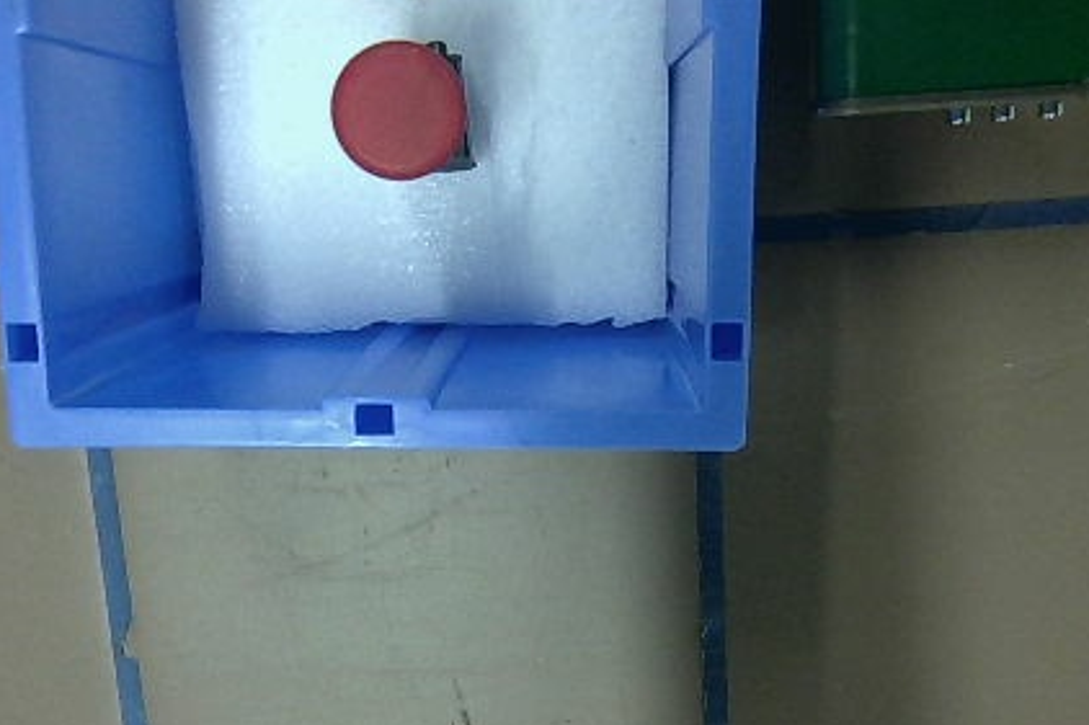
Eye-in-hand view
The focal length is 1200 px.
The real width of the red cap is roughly 4 cm.
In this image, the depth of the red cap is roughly 33 cm.
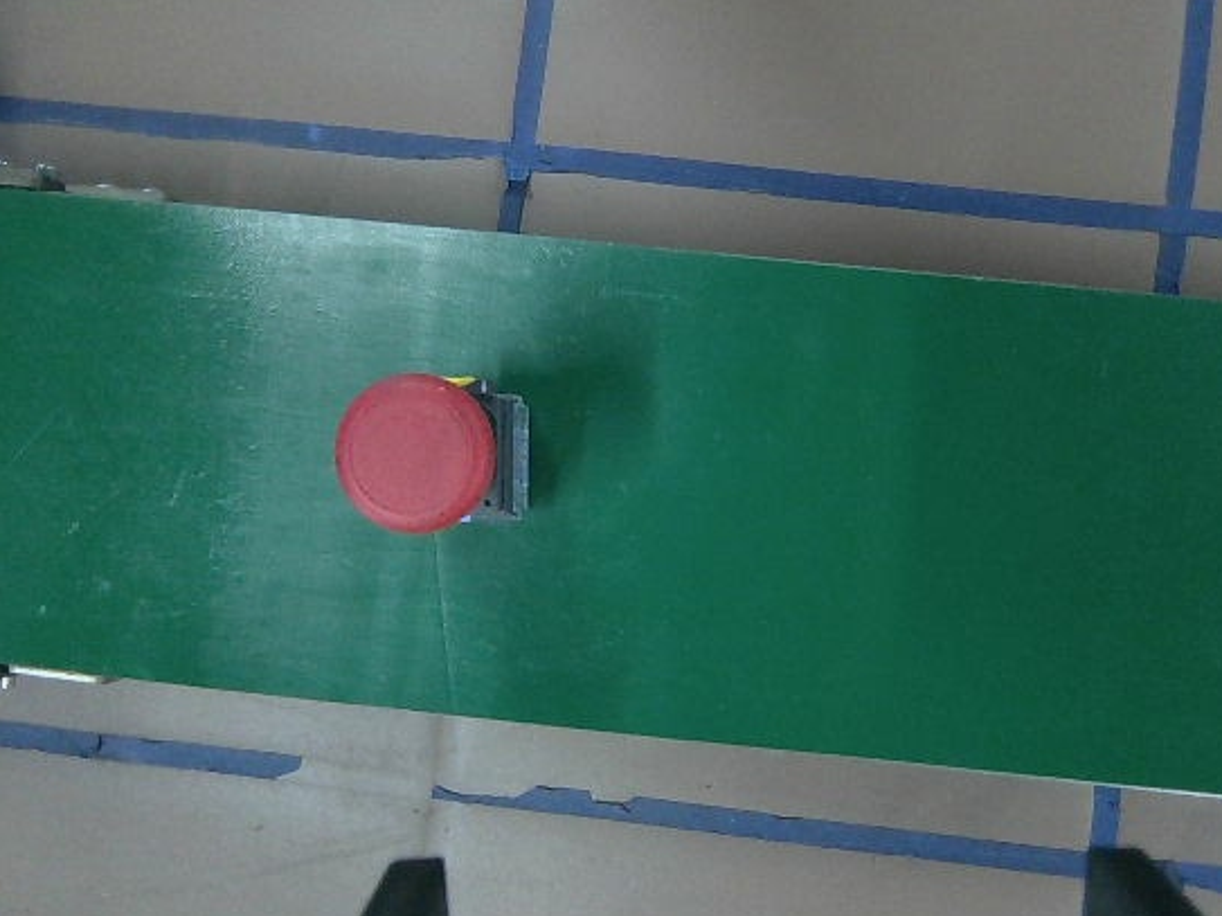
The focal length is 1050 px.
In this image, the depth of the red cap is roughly 26 cm.
